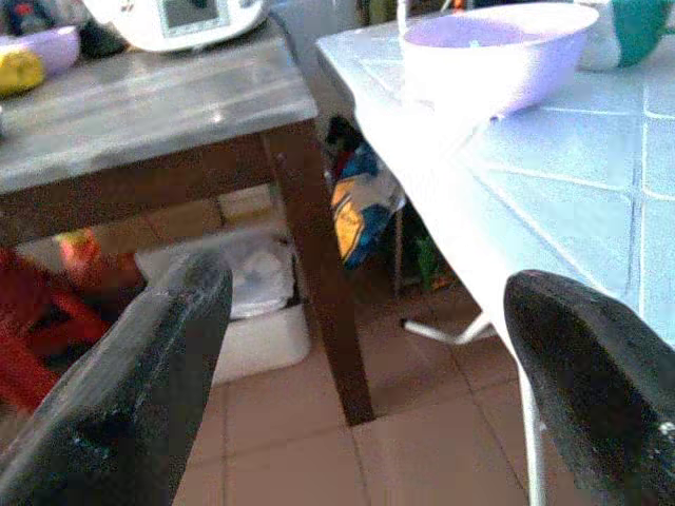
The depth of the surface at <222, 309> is 9.3 cm.
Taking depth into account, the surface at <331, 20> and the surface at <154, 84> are 57.2 cm apart.
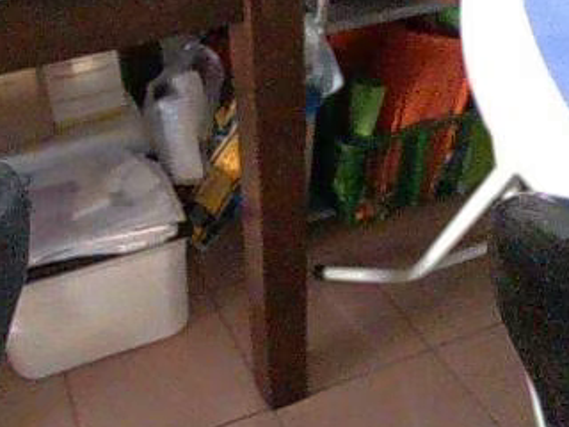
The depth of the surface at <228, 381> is 114.7 cm.
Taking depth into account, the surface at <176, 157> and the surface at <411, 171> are 45.3 cm apart.
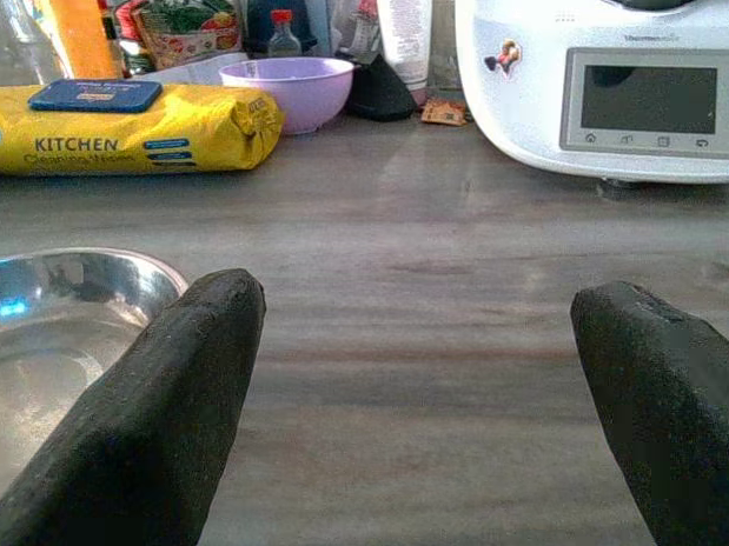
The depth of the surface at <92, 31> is 49.4 cm.
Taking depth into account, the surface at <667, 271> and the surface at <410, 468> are 20.2 cm apart.
